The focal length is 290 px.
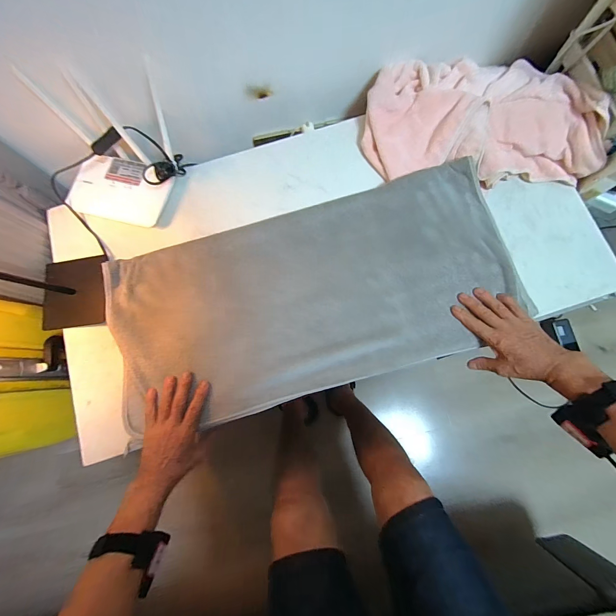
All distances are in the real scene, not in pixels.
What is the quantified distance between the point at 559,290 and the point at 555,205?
174 millimetres

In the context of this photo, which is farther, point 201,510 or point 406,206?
point 201,510

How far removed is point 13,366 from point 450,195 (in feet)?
2.713

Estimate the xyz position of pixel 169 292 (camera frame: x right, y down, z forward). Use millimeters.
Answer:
(-250, -28, 530)

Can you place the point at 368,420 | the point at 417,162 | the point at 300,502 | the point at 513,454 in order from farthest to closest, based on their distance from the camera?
the point at 513,454, the point at 368,420, the point at 417,162, the point at 300,502

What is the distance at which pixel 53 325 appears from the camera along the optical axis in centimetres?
54.9

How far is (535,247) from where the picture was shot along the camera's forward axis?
556 mm

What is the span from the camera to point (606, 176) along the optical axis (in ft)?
1.729

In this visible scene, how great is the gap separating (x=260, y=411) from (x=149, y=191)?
46.6 centimetres

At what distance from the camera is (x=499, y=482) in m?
0.913

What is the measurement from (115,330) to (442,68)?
775 mm

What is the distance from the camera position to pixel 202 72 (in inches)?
23.59

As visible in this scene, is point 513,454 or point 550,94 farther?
point 513,454

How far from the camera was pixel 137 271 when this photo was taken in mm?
541

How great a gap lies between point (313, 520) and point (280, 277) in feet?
1.358

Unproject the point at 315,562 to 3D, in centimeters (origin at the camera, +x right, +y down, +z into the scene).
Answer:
(1.2, 40.4, 46.6)

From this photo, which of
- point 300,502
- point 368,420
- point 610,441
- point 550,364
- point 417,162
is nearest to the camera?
point 610,441

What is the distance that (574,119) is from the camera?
519 mm

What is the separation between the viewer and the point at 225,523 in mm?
935

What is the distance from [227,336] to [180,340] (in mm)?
83

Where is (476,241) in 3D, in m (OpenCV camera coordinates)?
(0.312, -0.123, 0.542)

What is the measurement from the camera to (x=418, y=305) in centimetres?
52.4

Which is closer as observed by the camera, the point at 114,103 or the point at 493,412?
the point at 114,103
